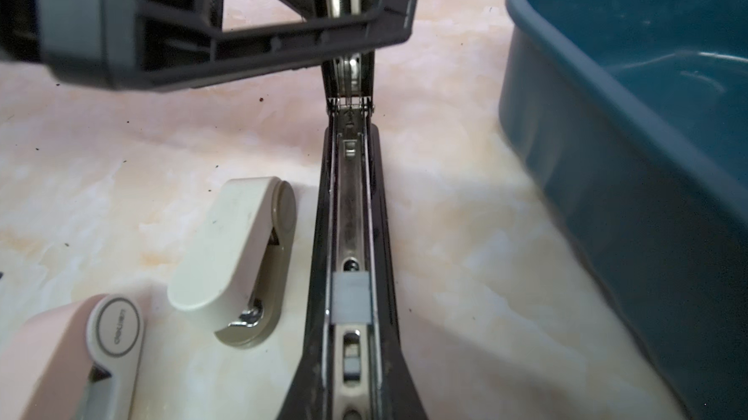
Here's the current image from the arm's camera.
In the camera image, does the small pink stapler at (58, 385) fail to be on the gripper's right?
yes
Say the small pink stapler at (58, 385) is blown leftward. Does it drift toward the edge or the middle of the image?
the edge
